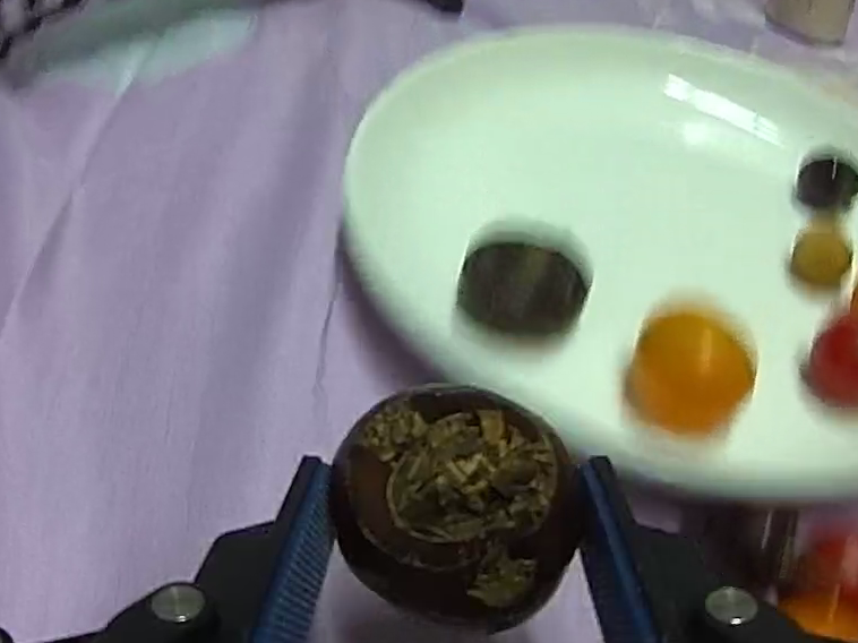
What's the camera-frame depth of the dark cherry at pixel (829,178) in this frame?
26.6 cm
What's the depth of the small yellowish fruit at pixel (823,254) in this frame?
23.4 cm
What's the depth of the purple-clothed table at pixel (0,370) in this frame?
20.5 cm
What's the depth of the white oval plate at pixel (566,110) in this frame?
31.4 cm
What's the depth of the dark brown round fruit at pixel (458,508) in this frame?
10.3 cm
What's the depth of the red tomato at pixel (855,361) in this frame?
18.7 cm
